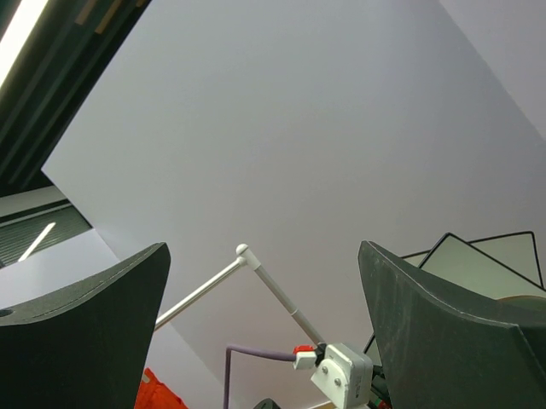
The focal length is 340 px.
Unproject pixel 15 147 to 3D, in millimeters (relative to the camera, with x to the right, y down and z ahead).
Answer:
(-2111, -476, 2690)

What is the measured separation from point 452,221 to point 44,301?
835 millimetres

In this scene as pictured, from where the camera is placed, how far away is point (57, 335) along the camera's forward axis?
7.4 cm

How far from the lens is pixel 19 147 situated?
106.80 inches

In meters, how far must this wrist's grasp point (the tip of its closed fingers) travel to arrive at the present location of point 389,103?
0.703

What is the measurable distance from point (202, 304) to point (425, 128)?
0.858 m

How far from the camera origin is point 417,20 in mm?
686

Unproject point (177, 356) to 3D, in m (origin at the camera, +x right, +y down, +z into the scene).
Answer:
(-0.338, 0.522, 1.155)

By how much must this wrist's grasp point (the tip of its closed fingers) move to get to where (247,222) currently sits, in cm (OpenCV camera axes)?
(-7.3, 2.8, 82.0)

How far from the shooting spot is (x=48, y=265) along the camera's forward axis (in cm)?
101.1

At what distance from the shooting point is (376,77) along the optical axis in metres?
0.744

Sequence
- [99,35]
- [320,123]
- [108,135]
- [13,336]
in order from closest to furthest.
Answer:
[13,336] < [320,123] < [108,135] < [99,35]

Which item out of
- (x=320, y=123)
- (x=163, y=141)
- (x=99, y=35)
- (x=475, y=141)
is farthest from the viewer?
(x=99, y=35)

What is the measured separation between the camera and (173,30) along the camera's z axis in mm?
865

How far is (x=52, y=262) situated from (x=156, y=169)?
436 millimetres

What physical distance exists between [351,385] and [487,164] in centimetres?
63.3

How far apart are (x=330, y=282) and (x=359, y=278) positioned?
0.271ft

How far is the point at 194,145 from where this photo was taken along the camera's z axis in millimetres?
954

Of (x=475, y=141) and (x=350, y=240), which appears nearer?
(x=475, y=141)

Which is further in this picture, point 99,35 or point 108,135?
point 99,35

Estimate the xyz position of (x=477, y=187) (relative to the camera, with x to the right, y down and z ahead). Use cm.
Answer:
(44.7, -4.3, 73.5)

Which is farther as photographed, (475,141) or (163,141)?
(163,141)

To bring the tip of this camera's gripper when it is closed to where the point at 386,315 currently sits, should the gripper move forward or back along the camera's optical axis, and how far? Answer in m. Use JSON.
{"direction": "back", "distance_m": 0.036}

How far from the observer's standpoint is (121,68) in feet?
3.160

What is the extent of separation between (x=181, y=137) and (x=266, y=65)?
1.064 ft

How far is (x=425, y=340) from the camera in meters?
0.083

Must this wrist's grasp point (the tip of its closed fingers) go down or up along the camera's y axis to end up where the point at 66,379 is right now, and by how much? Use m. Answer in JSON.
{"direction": "down", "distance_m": 0.021}
